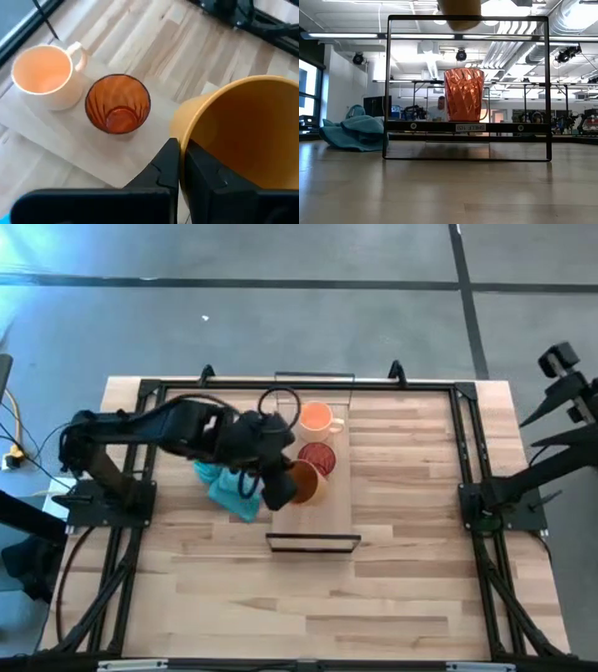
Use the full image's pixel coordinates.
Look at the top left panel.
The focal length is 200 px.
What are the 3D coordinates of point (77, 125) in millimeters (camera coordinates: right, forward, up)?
(-135, 392, -25)

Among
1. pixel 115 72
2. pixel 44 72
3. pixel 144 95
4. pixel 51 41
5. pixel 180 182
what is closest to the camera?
pixel 180 182

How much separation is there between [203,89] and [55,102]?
1.039ft

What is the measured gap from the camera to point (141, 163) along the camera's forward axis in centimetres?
37.9

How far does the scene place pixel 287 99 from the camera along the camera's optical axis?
10.9 centimetres

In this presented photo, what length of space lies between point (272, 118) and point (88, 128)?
0.333 m

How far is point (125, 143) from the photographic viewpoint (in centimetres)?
39.0

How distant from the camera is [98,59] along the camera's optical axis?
48.3cm

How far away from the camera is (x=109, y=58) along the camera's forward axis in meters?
0.485

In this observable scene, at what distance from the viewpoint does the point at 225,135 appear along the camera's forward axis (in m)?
0.168

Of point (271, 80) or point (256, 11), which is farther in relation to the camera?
point (256, 11)

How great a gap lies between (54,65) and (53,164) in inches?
7.51

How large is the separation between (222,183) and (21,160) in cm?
44.1

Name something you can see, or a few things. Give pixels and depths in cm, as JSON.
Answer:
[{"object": "amber-brown cup", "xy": [118, 104], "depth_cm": 38.6}]

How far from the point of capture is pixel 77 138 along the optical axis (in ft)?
1.256

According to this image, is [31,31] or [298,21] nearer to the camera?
[31,31]

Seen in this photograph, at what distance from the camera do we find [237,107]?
0.147 m

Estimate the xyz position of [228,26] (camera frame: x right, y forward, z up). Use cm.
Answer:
(22.1, 54.5, 23.9)
